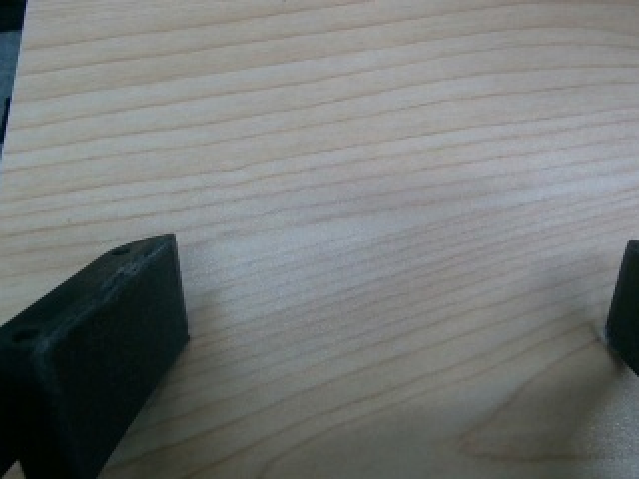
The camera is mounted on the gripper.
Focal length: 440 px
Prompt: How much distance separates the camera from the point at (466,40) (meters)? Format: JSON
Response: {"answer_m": 0.133}

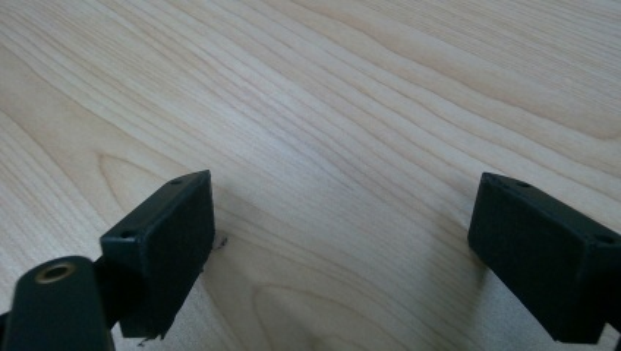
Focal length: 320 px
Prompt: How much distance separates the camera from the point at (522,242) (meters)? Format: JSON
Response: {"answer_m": 0.071}

